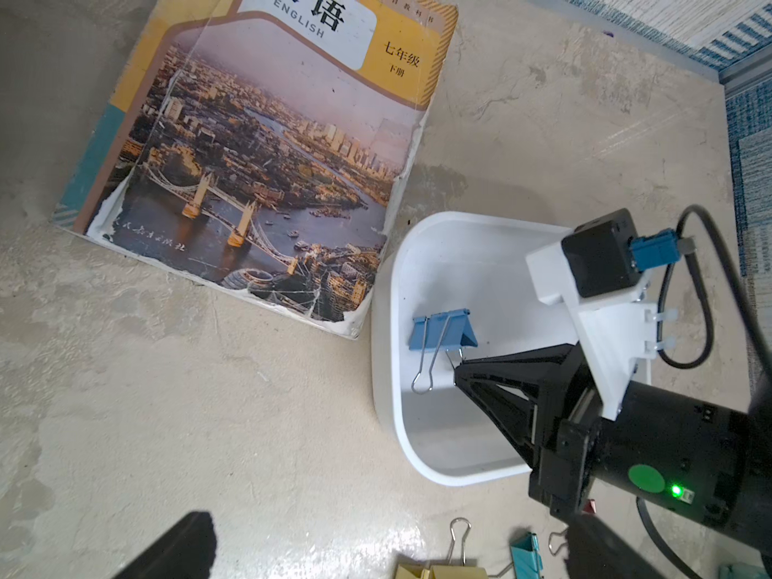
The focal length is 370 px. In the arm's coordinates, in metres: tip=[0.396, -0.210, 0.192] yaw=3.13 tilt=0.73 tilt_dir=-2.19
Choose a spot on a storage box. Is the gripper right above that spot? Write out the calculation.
Storage box: at (382, 373)
Spot straight below the gripper: (277, 430)
Offset right in the image: about 0.057 m
Offset up in the image: about 0.035 m
Image right, in the arm's axes = (cos(yaw), sin(yaw)) = (cos(3.13), sin(3.13)) = (-1.000, 0.012)
Image up, in the arm's axes = (-sin(yaw), cos(yaw)) = (-0.012, -1.000)
Move = offset right * image right + offset up * image up = 0.057 * (-1.000, 0.012) + 0.035 * (-0.012, -1.000) = (-0.057, -0.034) m
Goal = tip + move = (0.396, -0.210) + (-0.057, -0.034) = (0.339, -0.244) m
Length of the move = sqrt((-0.057)^2 + (-0.034)^2) = 0.066 m
Lined up (within 0.02 m)? 0.066 >= 0.02, so no
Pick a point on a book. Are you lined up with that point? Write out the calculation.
Book: at (254, 171)
Spot straight below the gripper: (277, 430)
Offset right in the image: about -0.023 m
Offset up in the image: about 0.154 m
Image right, in the arm's axes = (cos(yaw), sin(yaw)) = (cos(3.13), sin(3.13)) = (-1.000, 0.012)
Image up, in the arm's axes = (-sin(yaw), cos(yaw)) = (-0.012, -1.000)
Move = offset right * image right + offset up * image up = -0.023 * (-1.000, 0.012) + 0.154 * (-0.012, -1.000) = (0.021, -0.154) m
Goal = tip + move = (0.396, -0.210) + (0.021, -0.154) = (0.417, -0.364) m
Length of the move = sqrt(0.021^2 + (-0.154)^2) = 0.155 m
Lined up (within 0.02 m)? 0.155 >= 0.02, so no
